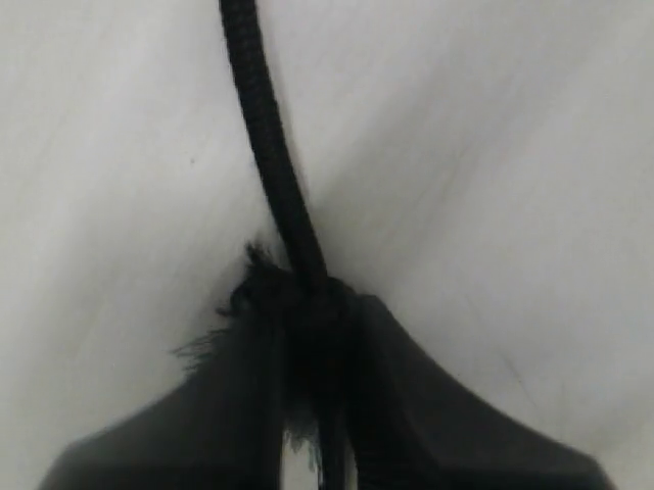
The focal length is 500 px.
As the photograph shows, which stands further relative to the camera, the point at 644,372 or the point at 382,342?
the point at 644,372

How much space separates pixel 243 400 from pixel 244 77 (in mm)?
63

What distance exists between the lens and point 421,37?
9.9 cm

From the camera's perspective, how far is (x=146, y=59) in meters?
0.103

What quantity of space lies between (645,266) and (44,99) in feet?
0.439

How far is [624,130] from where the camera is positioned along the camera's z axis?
102mm

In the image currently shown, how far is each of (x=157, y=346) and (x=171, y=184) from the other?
42mm

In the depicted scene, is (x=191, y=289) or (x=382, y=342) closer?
(x=382, y=342)

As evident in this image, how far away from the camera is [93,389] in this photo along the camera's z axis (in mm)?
132

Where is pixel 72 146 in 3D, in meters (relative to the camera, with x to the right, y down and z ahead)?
(-0.055, -0.017, 0.110)

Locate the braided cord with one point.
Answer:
(271, 142)

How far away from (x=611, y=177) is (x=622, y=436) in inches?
2.59

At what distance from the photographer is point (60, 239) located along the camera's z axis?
0.118 meters

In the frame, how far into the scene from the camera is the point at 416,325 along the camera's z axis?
0.119 m

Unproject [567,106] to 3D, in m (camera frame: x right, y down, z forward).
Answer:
(0.049, -0.023, 0.102)

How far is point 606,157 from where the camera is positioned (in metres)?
0.104

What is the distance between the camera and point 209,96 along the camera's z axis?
0.344 feet
